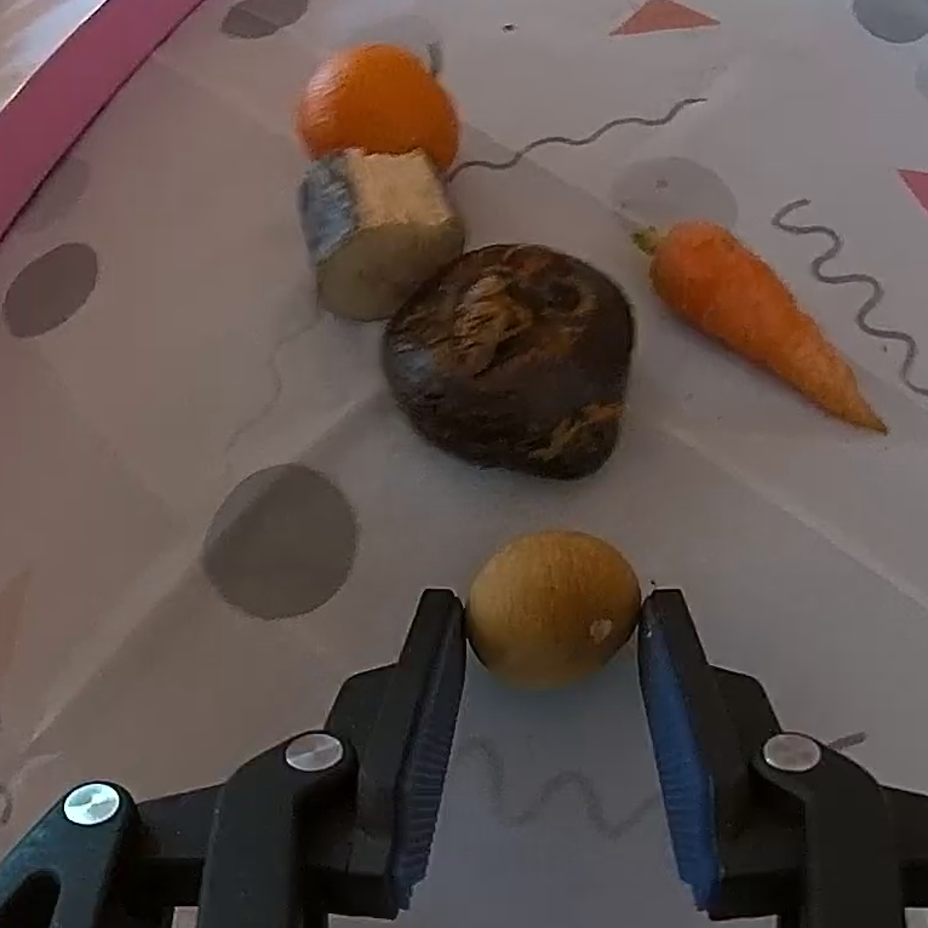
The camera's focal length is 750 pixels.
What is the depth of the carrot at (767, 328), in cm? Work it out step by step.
Physical size ≈ 6.7 cm
Endpoints: (651, 228), (886, 430)
Apparent size = √((886 - 651)² + (430 - 228)²) = 310 px
Distance = focal length × physical size / apparent size = 750 × 6.7 / 310 = 16.2 cm
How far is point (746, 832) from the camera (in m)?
0.069
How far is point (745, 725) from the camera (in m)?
0.084
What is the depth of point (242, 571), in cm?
13.4
